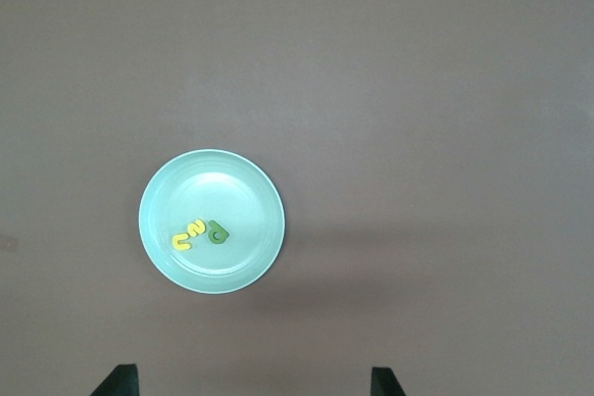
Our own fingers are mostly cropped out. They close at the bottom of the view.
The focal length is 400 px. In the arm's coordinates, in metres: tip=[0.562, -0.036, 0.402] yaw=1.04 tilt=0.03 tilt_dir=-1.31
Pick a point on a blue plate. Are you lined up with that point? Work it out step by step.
Blue plate: at (211, 220)
Where the gripper would land: (280, 238)
Error right in the picture ≈ -0.096 m
Error up in the picture ≈ 0.024 m
Picture right, in the arm's axes = (cos(yaw), sin(yaw)) = (cos(1.04), sin(1.04)) = (0.506, 0.862)
Picture up, in the arm's axes = (-sin(yaw), cos(yaw)) = (-0.862, 0.506)
Move = error right × picture right + error up × picture up = -0.096 × (0.506, 0.862) + 0.024 × (-0.862, 0.506) = (-0.069, -0.071) m
Goal = tip + move = (0.562, -0.036) + (-0.069, -0.071) = (0.493, -0.107) m
Distance to move = √((-0.069)² + (-0.071)²) = 0.099 m
Lined up (within 0.02 m)? 0.099 ≥ 0.02, so no
